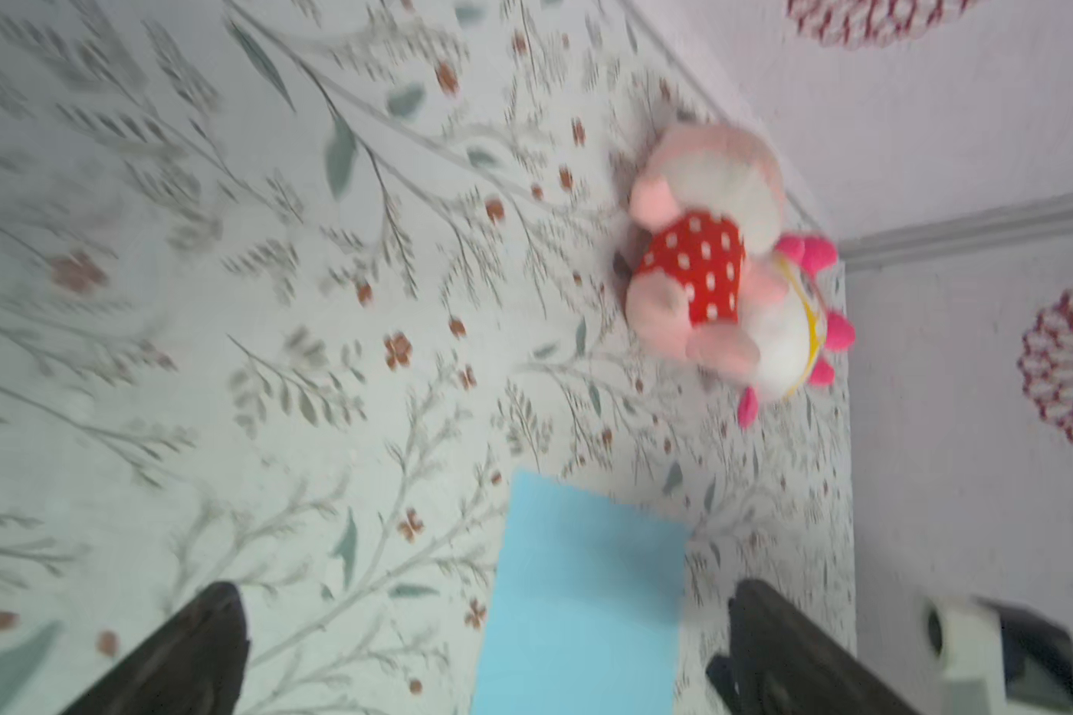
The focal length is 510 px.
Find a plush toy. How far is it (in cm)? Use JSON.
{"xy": [727, 312], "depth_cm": 35.5}
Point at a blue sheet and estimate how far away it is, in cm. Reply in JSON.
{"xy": [579, 660], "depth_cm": 31.5}
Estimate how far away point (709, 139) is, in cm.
37.6
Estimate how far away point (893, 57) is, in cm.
49.6
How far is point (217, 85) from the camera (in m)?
0.213
